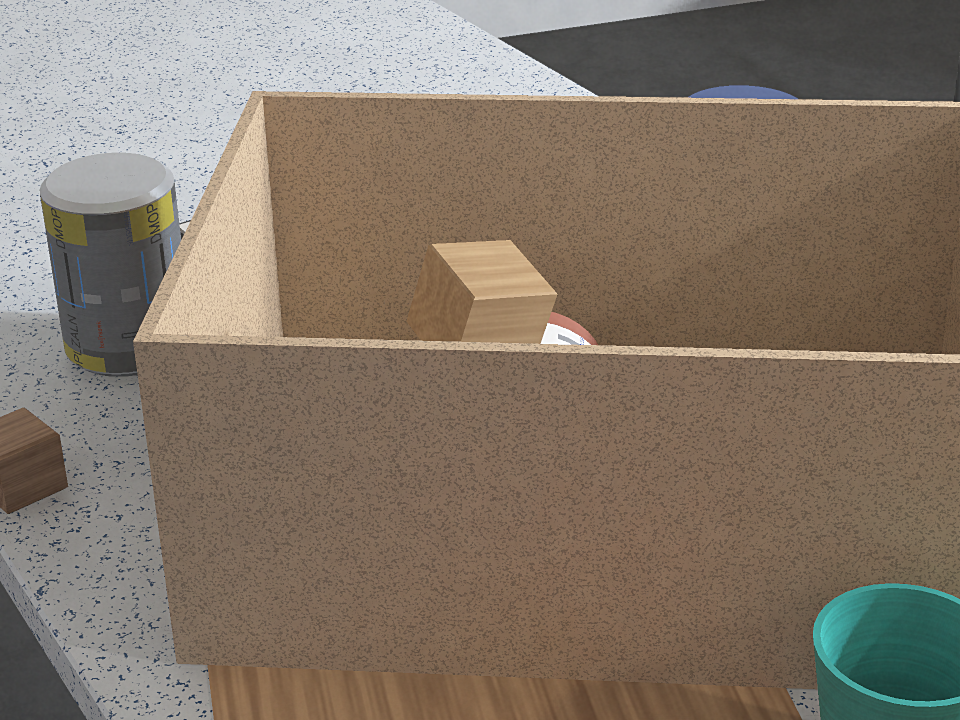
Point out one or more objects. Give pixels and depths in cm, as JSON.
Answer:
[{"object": "block", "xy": [480, 295], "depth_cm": 82.9}]

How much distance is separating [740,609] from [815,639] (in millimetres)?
71

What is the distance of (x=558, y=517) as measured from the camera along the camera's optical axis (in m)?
0.77

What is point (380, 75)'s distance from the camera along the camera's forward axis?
4.661ft

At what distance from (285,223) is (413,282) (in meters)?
0.08

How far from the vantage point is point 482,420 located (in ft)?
2.44

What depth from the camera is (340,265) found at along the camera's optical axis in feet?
3.29

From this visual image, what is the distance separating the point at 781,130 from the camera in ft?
3.08

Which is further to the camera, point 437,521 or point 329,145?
point 329,145

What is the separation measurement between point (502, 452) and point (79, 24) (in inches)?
35.77

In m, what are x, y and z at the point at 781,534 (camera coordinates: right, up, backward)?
(0.126, -0.073, -0.761)

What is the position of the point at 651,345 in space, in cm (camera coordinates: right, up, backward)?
(9.6, 0.8, -101.2)

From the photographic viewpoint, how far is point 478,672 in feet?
2.67

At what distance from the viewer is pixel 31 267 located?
1157mm

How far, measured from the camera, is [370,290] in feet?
3.31

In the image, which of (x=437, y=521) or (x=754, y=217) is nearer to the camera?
(x=437, y=521)

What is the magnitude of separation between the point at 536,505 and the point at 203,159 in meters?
0.61

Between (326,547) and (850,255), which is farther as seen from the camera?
(850,255)
